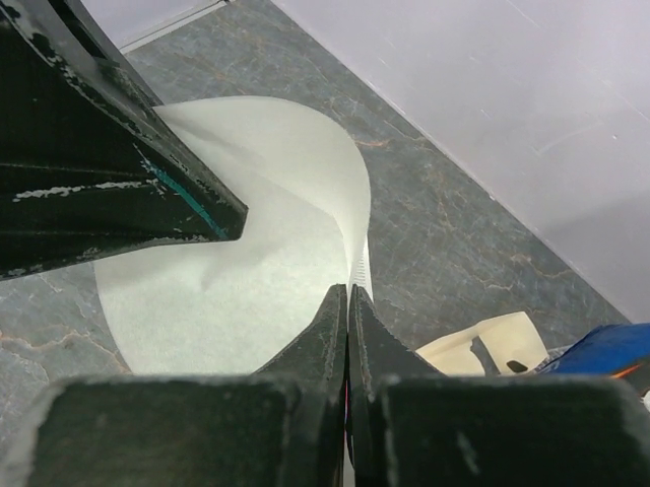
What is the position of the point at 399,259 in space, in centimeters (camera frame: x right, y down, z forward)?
(10.2, 2.1, 59.0)

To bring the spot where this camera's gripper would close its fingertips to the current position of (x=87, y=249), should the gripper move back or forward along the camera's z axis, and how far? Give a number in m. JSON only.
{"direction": "back", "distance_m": 0.022}

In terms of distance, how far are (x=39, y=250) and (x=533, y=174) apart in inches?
24.28

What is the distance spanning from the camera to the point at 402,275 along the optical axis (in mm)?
582

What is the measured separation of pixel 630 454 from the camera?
2.9 cm

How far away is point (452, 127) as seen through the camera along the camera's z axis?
0.65 meters

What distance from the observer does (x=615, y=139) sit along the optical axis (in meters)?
0.50

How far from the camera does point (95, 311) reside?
488mm

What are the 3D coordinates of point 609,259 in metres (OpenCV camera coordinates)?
(0.410, 0.023, 0.599)

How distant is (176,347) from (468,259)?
53.7 centimetres

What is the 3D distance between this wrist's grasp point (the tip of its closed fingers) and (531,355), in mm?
376

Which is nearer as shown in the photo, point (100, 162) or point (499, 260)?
point (100, 162)

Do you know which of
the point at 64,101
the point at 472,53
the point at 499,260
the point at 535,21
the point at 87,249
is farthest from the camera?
the point at 499,260

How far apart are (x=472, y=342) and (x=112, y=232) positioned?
510mm

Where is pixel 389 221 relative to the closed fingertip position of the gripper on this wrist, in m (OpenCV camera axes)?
(0.083, -0.048, 0.461)

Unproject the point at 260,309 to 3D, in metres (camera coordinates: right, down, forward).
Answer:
(-0.021, 0.022, 0.150)

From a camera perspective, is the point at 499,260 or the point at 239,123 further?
the point at 499,260

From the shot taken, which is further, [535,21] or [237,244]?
[535,21]

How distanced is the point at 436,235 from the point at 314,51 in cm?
35.9

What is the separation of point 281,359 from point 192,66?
649 millimetres

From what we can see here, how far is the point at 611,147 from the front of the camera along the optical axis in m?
0.51

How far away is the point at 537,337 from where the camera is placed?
17.46 inches

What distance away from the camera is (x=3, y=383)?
44.5 cm

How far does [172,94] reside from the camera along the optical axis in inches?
24.27

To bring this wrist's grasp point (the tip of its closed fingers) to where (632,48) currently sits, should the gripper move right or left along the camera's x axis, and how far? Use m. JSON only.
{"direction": "right", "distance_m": 0.311}

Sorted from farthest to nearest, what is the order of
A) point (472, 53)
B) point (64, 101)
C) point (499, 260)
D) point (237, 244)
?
point (499, 260)
point (472, 53)
point (237, 244)
point (64, 101)

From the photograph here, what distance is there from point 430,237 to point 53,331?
0.47 metres
